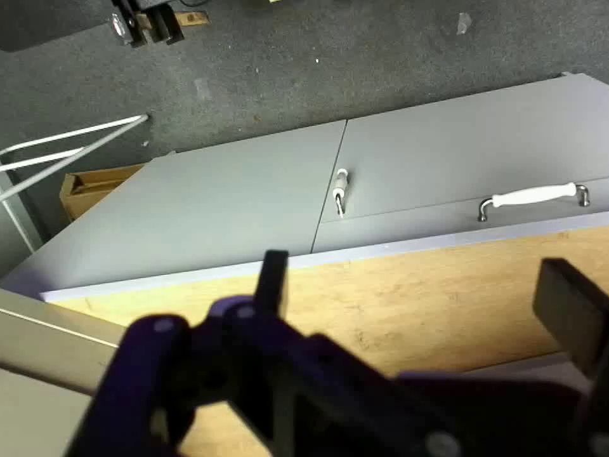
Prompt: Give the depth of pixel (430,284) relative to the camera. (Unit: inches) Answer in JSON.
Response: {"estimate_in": 25.3}

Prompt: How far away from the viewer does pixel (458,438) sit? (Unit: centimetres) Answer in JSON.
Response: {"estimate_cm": 6.9}

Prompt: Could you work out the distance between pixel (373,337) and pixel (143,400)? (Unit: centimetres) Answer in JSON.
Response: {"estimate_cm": 63.6}

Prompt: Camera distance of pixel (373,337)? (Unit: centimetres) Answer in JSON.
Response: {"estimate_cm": 69.4}

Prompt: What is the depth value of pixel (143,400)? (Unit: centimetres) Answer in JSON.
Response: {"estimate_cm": 8.6}

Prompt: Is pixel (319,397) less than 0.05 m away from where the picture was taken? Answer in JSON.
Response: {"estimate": false}

